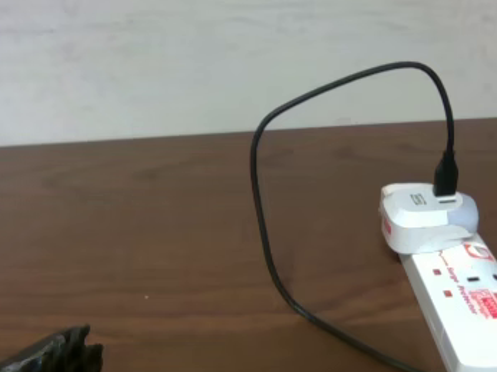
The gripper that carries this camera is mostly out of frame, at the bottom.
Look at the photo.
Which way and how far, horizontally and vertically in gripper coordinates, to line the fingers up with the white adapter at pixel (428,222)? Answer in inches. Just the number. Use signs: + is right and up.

3.3, -3.3

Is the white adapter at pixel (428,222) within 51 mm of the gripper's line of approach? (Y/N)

N

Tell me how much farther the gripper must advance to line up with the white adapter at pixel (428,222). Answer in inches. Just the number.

9.0

